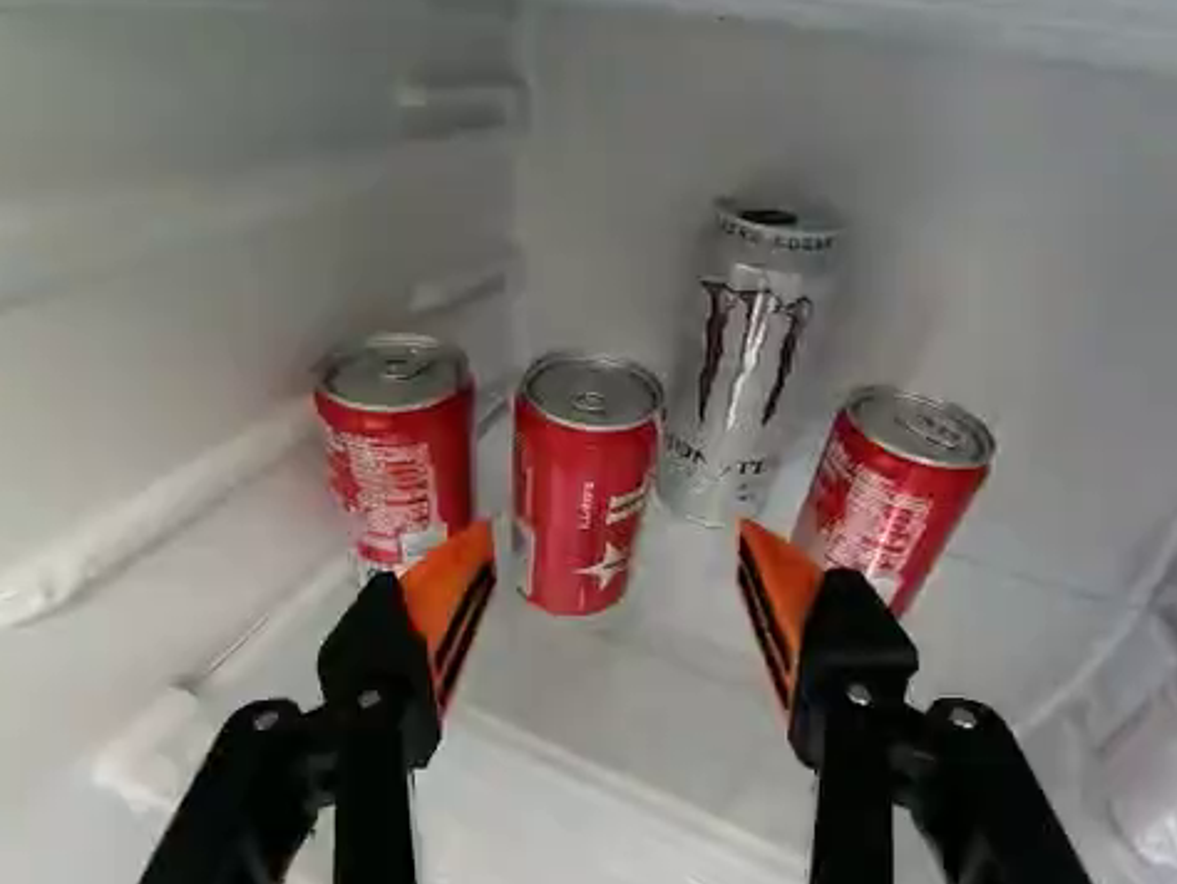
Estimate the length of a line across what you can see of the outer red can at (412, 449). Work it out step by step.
Real size ~ 5.2 cm
Endpoints: (330, 465), (474, 438)
Size in pixels = sqrt((474 - 330)**2 + (465 - 438)**2) = 147 px
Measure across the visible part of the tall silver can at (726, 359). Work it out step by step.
Real size ~ 5.5 cm
Endpoints: (681, 349), (800, 377)
Size in pixels = sqrt((800 - 681)**2 + (377 - 349)**2) = 122 px
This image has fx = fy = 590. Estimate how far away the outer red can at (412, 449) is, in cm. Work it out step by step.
Depth = focal length * real size / size in pixels = 590 * 5.2 / 147 = 20.9 cm
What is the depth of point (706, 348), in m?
0.266
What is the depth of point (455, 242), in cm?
28.8
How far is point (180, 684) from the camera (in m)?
0.213
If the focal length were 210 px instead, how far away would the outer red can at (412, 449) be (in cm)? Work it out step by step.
Depth = focal length * real size / size in pixels = 210 * 5.2 / 147 = 7.4 cm
